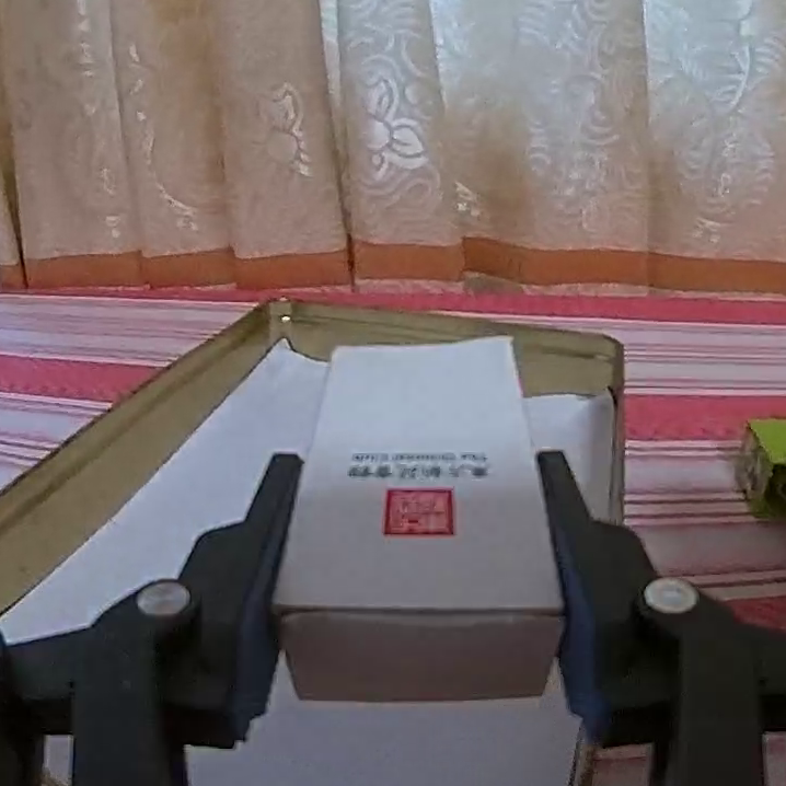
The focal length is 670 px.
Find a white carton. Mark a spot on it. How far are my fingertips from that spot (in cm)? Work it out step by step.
Where the fingertips would meet: at (416, 477), depth ≈ 13.1 cm
White carton: at (420, 574), depth ≈ 8.8 cm
Forward = object depth - fingertip depth = 8.8 - 13.1 = -4.3 cm
Right of the fingertips ≈ 0.1 cm
Down from the fingertips ≈ 0.3 cm
Total distance = √(forward² + right² + down²) = √((-4.3)² + 0.1² + 0.3²) = 4.3 cm
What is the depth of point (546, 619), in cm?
8.2
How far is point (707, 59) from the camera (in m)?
0.472
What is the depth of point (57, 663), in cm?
6.7
